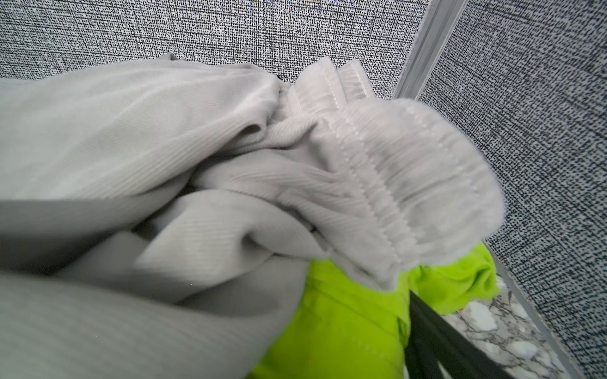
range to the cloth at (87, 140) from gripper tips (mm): 96
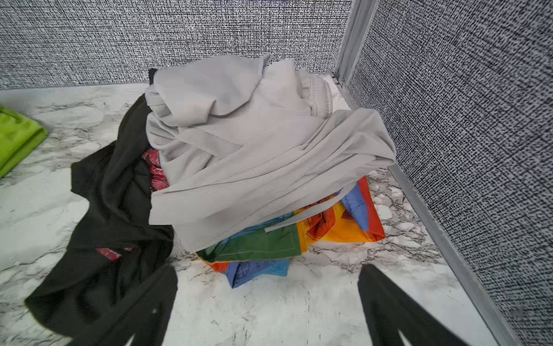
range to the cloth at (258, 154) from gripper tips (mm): 118
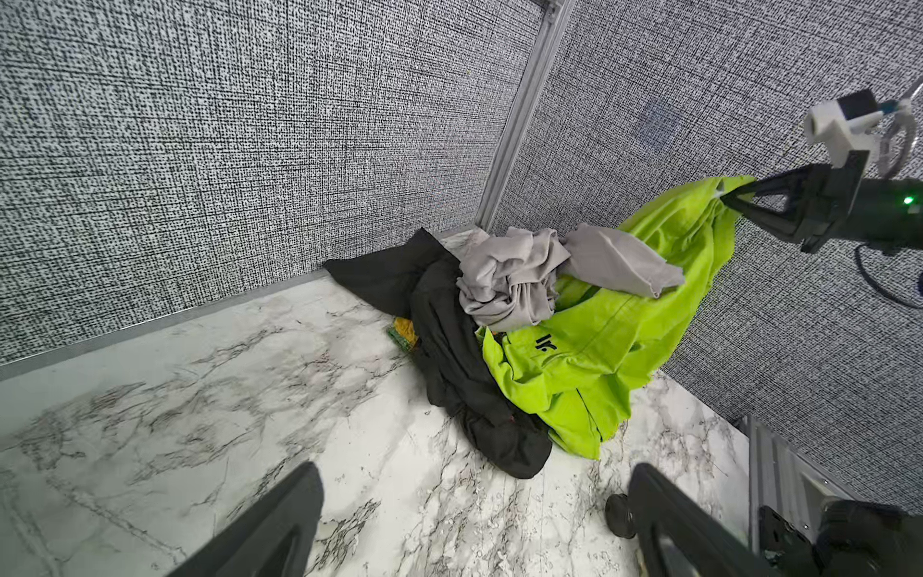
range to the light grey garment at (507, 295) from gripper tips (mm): 359
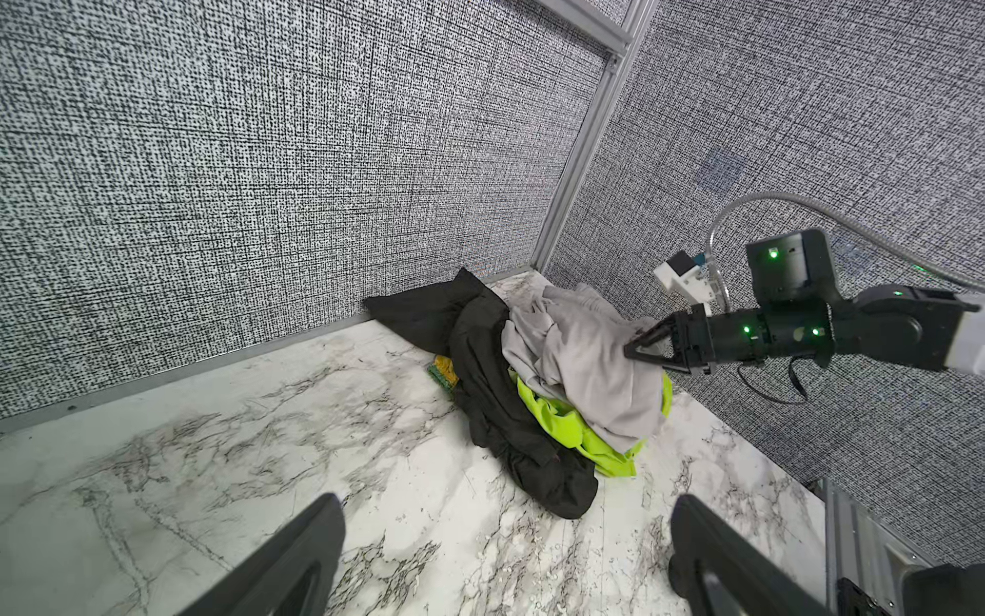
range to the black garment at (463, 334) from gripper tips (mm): 413
